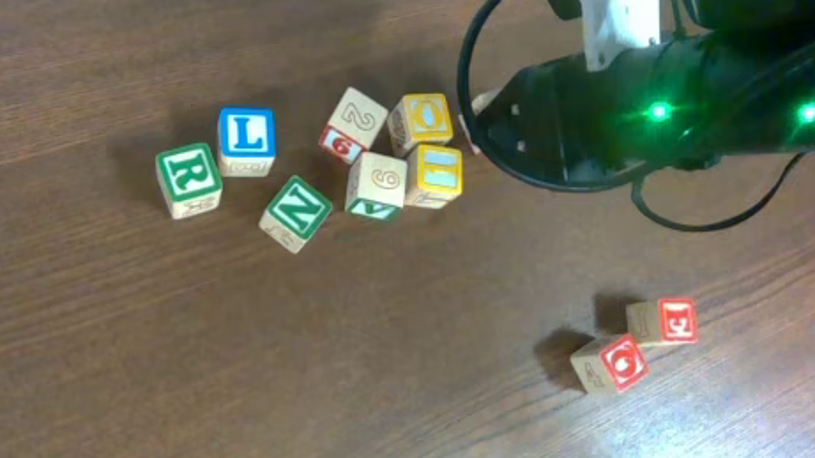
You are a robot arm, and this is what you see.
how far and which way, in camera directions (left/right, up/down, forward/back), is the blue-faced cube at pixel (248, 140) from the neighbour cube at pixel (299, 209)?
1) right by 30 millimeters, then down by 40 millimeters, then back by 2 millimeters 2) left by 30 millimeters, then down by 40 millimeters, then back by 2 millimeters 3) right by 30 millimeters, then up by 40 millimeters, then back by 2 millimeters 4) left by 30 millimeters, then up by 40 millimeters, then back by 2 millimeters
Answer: 4
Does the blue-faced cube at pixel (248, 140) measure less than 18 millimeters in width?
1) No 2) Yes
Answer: 1
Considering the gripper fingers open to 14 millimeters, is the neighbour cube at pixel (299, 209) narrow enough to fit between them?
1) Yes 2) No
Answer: 2
